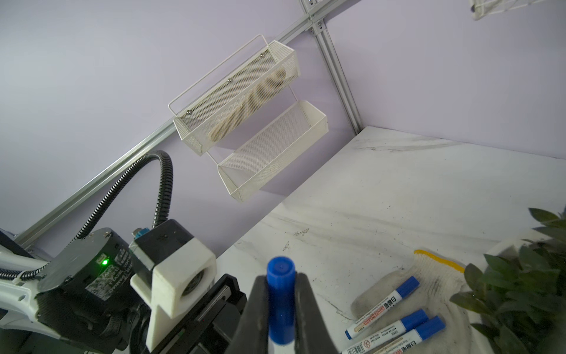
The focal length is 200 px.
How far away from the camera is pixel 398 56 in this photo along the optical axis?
0.460 m

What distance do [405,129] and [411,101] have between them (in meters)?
0.094

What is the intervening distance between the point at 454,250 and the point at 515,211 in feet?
0.349

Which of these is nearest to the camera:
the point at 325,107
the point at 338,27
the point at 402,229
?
the point at 402,229

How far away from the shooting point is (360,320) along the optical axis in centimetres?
31.4

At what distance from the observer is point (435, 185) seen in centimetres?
41.5

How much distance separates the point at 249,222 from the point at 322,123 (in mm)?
421

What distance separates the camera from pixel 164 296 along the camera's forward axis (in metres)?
0.107

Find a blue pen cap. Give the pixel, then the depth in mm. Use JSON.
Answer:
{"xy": [280, 303], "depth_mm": 81}

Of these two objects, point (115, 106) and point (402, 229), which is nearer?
point (402, 229)

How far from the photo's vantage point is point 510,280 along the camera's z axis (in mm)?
144

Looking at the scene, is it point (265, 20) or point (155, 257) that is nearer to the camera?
point (155, 257)

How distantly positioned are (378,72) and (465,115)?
0.738ft

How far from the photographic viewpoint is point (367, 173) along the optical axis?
1.818 ft

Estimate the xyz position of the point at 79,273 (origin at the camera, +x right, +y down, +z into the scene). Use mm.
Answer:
(-152, 73, 151)

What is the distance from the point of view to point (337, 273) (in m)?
0.403

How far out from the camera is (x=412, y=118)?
53.3 centimetres

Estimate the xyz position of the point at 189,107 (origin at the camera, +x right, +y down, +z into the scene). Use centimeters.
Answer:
(-24.6, -16.5, 54.5)
